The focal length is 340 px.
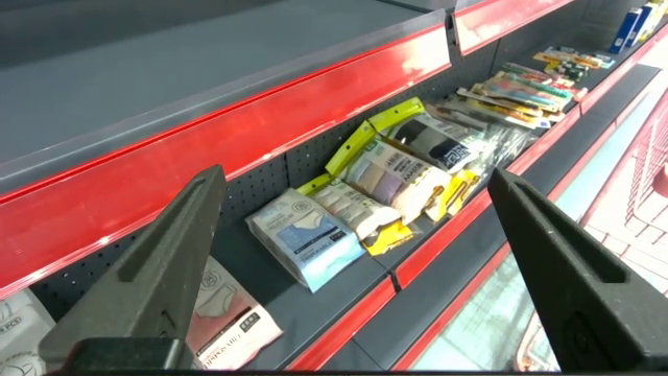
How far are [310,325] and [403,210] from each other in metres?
0.28

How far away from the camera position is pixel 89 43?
27.7 centimetres

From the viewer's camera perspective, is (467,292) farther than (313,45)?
Yes

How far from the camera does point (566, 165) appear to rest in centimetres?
142.4

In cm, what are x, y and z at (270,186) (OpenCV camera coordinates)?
(-13.9, -1.7, 75.8)

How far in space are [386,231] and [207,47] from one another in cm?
48.1

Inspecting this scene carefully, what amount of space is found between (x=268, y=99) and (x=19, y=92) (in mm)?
156

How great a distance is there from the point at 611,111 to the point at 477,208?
156.2cm

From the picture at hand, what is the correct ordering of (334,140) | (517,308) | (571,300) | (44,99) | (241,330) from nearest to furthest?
(571,300)
(44,99)
(241,330)
(334,140)
(517,308)

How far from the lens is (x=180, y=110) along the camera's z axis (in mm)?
192

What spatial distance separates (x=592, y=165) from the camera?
5.715ft

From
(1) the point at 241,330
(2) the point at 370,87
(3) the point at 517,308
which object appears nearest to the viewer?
(2) the point at 370,87

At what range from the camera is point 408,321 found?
955 millimetres

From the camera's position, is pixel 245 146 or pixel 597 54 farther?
pixel 597 54

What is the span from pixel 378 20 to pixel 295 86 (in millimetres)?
123

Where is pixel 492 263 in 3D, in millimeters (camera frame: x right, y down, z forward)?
(512, 225, 1105)

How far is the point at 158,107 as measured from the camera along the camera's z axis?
0.20 metres

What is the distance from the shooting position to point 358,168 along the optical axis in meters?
0.76

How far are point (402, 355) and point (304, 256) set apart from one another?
0.51 meters

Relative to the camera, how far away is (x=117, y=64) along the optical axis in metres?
0.24

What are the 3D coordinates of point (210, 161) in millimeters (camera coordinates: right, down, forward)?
(-74, -20, 204)

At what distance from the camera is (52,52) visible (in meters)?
0.26

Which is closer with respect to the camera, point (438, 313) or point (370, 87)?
point (370, 87)
